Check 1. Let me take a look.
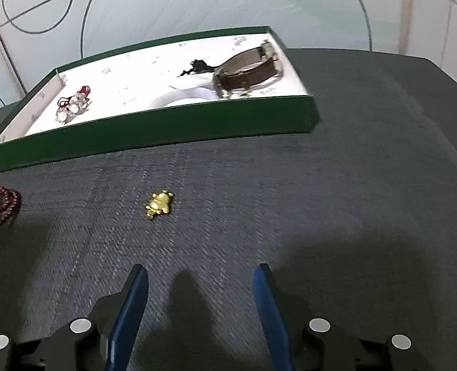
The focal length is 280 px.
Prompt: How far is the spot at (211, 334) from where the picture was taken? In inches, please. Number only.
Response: 5.0

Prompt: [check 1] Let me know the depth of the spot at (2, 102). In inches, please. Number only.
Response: 17.7

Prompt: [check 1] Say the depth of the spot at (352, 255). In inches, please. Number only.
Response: 5.8

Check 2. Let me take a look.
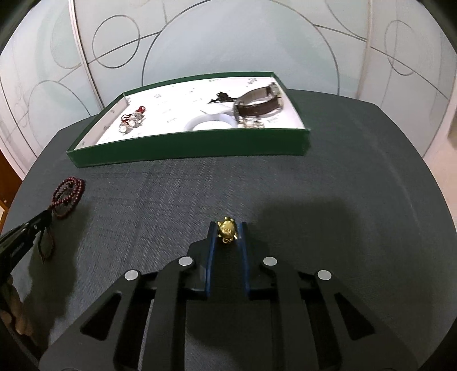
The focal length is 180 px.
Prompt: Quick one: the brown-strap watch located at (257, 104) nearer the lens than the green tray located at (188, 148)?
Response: no

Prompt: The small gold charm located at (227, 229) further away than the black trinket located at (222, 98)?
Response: no

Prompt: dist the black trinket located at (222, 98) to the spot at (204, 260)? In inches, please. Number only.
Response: 10.5

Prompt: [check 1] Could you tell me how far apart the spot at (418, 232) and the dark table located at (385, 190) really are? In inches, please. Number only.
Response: 1.5

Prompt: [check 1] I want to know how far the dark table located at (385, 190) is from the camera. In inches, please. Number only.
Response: 7.0

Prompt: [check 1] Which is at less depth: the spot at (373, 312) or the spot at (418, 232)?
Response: spot at (373, 312)

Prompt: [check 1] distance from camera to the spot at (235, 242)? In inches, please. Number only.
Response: 6.4

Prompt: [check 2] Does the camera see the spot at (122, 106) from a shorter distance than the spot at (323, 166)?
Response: no

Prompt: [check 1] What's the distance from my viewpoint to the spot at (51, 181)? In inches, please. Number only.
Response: 8.6

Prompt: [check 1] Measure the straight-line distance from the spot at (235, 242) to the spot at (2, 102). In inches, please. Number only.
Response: 23.8

